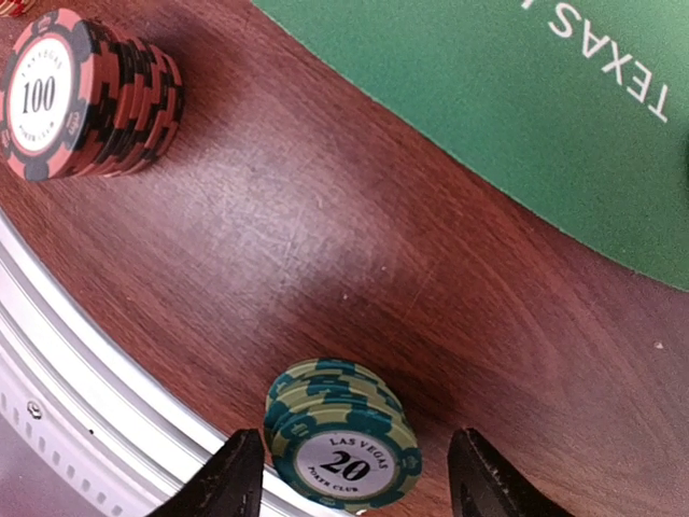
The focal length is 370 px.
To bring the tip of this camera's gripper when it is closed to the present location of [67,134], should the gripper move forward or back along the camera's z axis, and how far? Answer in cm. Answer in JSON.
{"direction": "back", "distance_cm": 3.6}

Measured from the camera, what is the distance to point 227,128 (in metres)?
0.086

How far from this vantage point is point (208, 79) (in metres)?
0.083

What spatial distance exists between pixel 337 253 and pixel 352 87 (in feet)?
0.133

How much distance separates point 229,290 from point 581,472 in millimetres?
140

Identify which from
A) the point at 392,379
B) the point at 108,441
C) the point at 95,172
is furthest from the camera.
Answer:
the point at 108,441

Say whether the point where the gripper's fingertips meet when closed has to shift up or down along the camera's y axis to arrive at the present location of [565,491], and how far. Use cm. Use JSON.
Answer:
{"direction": "down", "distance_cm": 3.7}

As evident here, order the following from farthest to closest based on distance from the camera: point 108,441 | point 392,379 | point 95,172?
point 108,441
point 392,379
point 95,172

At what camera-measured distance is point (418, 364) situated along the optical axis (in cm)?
9.6

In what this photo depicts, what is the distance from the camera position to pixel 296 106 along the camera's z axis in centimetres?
8.3

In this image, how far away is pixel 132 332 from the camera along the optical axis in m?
0.105

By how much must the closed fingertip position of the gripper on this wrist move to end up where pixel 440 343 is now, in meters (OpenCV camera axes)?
(0.023, -0.031, 0.001)

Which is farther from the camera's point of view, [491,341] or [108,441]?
[108,441]

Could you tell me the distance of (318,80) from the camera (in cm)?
8.1

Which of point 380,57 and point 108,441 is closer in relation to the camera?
point 380,57

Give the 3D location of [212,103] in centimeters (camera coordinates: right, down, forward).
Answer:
(-3.5, -3.9, 8.5)

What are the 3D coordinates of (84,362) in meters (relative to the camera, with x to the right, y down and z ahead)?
(-0.102, 0.041, 0.111)

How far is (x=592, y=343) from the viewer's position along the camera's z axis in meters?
0.089

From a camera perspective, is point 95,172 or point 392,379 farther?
point 392,379

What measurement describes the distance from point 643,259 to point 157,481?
19.6 centimetres

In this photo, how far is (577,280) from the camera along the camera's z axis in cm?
8.5

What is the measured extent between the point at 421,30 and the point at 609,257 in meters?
0.075

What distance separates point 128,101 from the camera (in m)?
0.065

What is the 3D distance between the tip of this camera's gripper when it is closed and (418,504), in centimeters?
4.6

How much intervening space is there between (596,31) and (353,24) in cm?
6.3

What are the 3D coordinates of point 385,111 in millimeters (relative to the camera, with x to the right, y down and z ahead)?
(8, -34, 81)

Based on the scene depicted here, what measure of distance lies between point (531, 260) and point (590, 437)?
0.073 metres
